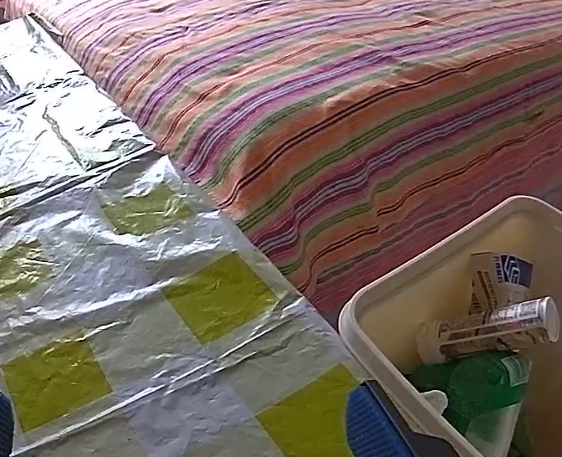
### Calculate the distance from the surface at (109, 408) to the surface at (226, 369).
6.8 cm.

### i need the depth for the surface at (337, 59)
59.1 cm.

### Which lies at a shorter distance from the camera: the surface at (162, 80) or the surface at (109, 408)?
The surface at (109, 408).

